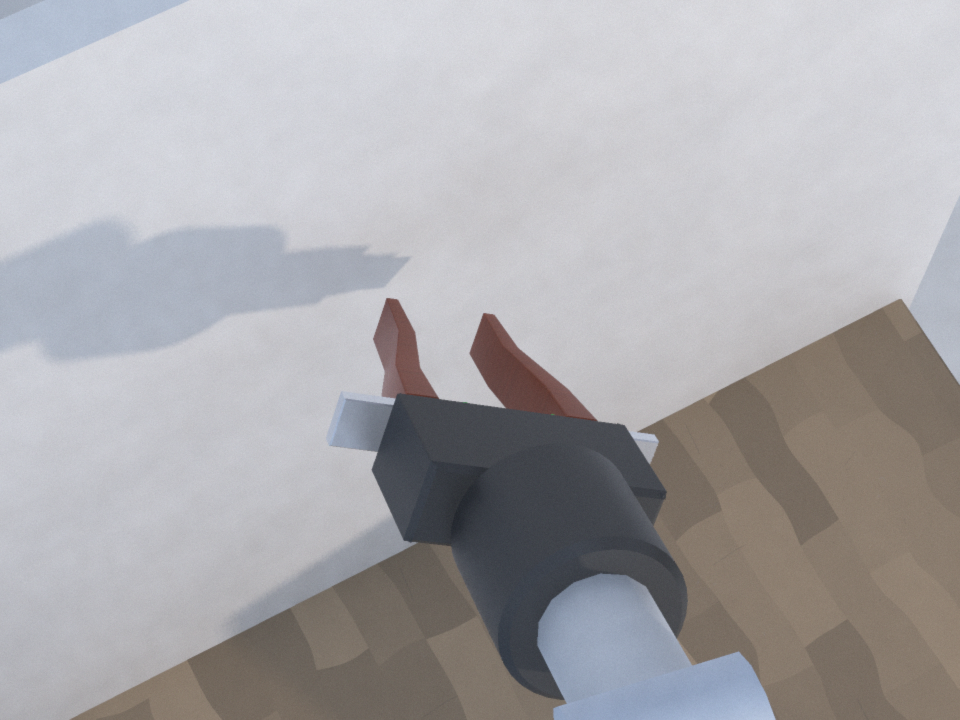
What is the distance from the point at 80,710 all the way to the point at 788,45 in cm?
51.4

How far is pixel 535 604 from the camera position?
772 millimetres

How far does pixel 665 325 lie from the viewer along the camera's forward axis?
1.196m

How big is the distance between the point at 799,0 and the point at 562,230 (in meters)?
0.145

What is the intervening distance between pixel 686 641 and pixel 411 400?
1.520ft

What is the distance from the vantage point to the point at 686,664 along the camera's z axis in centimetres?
74.4

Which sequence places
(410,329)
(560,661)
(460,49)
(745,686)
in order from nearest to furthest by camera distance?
1. (745,686)
2. (560,661)
3. (460,49)
4. (410,329)

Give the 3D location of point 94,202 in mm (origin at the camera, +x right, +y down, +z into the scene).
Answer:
(-127, -52, 807)

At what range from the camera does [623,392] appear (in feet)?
4.103

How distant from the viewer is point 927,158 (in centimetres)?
118.3

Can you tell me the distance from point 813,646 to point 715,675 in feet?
1.866

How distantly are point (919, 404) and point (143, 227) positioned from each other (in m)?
0.608

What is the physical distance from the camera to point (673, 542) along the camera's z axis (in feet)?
4.244

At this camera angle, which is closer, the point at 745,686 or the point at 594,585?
the point at 745,686

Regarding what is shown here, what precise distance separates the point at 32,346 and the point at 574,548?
8.84 inches

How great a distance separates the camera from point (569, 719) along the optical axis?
71.0 centimetres

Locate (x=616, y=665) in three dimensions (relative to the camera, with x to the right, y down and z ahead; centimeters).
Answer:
(4.1, 9.2, 73.7)

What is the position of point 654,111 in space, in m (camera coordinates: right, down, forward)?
(0.069, -0.098, 0.973)

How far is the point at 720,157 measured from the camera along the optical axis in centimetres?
104.9

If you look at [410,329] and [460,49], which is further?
[410,329]

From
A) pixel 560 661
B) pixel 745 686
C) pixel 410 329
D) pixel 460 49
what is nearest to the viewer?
pixel 745 686

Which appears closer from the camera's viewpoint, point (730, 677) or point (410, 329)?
point (730, 677)

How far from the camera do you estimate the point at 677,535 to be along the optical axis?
1295mm
